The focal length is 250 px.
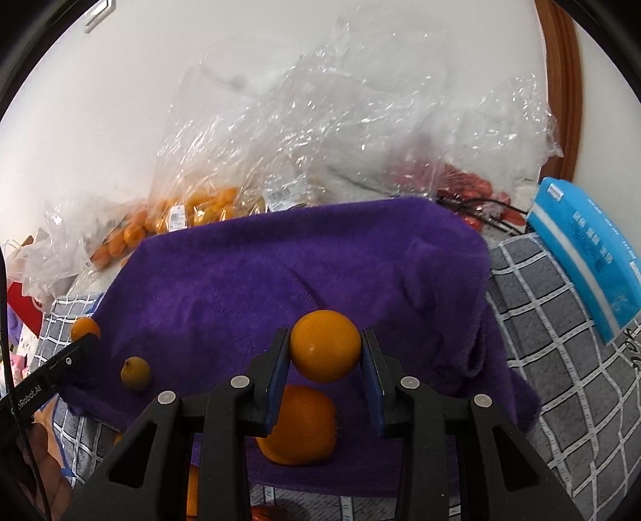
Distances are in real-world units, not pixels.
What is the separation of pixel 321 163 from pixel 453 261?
153 millimetres

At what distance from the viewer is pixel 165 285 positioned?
223mm

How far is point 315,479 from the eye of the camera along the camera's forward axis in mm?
75

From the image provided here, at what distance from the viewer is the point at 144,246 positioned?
0.776 feet

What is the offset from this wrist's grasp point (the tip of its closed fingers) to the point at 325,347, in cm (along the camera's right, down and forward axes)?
(-0.1, -0.6, -3.1)

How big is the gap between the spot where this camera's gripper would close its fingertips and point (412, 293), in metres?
0.073

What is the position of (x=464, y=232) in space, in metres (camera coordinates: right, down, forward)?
(0.107, -0.031, 0.167)

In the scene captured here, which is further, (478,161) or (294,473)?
(478,161)

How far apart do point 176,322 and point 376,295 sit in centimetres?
17.2

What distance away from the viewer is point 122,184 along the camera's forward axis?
0.341 m

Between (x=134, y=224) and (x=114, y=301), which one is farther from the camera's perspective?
(x=134, y=224)

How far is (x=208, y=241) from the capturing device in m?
0.237

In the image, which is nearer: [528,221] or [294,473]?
[294,473]

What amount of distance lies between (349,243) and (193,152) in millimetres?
242

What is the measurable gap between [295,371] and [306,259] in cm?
10.2

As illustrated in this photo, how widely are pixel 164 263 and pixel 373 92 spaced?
26.8 cm

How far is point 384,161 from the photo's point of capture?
20.7 centimetres

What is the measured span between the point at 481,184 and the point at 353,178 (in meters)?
0.152

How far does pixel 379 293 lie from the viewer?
17.7 cm

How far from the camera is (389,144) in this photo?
0.191 m

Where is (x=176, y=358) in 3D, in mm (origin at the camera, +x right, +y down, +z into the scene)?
(-117, 67, 161)

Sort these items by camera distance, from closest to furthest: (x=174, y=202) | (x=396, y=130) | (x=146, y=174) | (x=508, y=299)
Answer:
(x=508, y=299), (x=396, y=130), (x=174, y=202), (x=146, y=174)

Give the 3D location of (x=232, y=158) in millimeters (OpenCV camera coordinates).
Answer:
(-116, -144, 272)

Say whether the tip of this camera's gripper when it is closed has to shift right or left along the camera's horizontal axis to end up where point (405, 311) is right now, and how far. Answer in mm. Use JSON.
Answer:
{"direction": "right", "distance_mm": 53}

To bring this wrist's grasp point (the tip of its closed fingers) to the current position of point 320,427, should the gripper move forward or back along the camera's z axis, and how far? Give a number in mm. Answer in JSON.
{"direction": "back", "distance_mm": 39}

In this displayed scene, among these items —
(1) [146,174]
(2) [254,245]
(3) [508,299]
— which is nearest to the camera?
(3) [508,299]

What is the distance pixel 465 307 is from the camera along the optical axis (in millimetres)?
117
